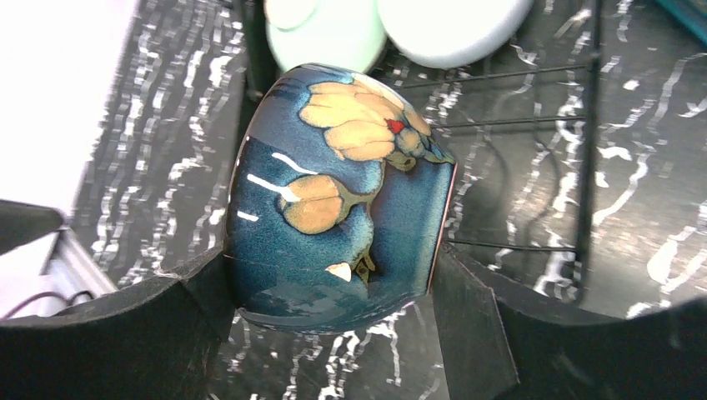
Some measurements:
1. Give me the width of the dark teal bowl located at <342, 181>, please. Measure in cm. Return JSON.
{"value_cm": 7.1}
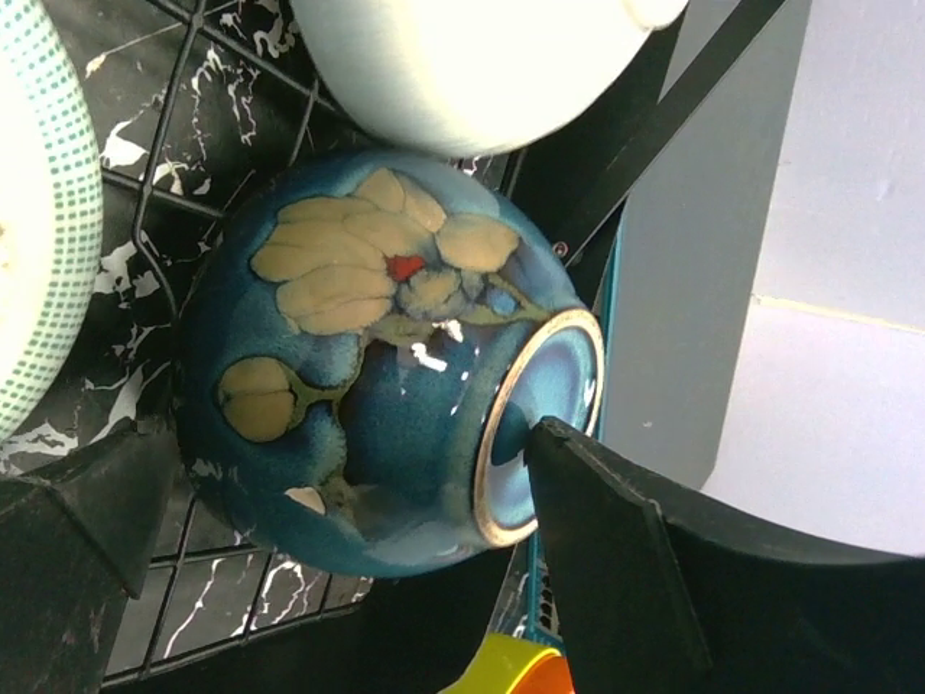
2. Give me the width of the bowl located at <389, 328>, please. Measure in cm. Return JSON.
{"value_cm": 8.3}
